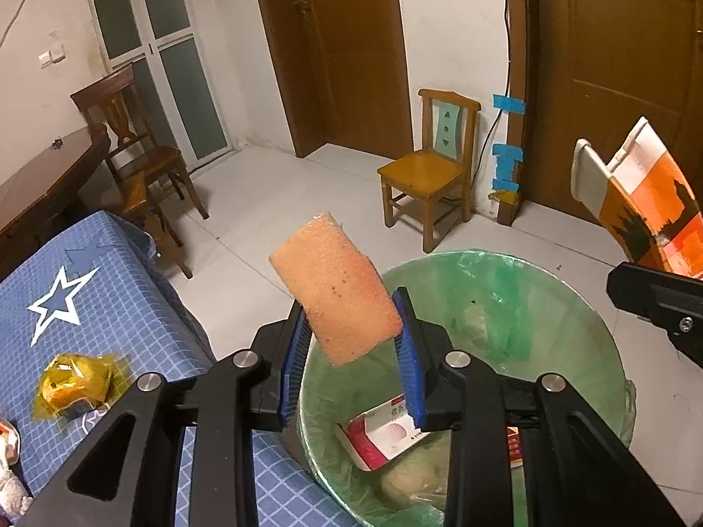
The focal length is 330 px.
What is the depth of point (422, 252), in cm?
117.3
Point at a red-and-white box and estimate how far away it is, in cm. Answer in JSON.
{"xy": [383, 433], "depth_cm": 24.4}
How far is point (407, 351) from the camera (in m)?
0.09
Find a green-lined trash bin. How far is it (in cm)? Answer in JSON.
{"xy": [580, 330], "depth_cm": 19.8}
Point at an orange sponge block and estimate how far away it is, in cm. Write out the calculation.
Position in the image: (336, 287)
Opposite edges: (300, 227), (372, 350)
Apparent size = sqrt((372 - 300)^2 + (350 - 227)^2) = 143 px
True size: about 4.6 cm
Depth = focal length * true size / apparent size = 330 * 4.6 / 143 = 10.6 cm
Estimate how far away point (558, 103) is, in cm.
96.6
